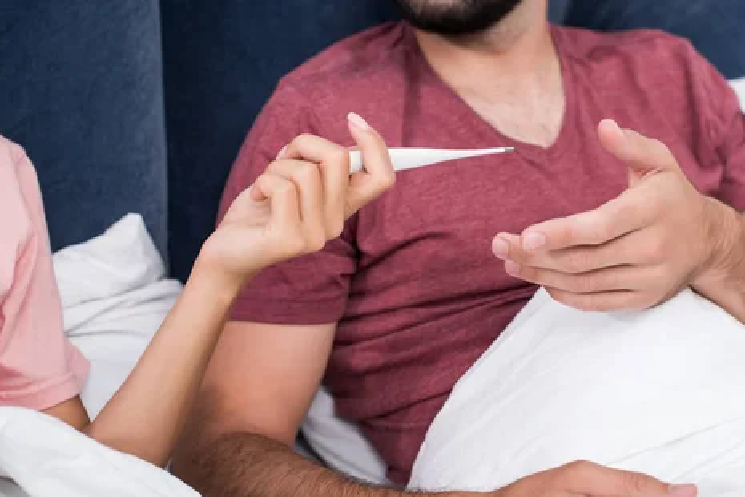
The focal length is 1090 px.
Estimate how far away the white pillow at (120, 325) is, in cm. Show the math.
Opposite edges: (54, 253), (123, 382)
True size ≈ 16.4 cm
Size in pixels = √((123 - 54)² + (382 - 253)²) = 146 px
Depth = focal length · true size / size in pixels = 1090 · 16.4 / 146 = 122.4 cm
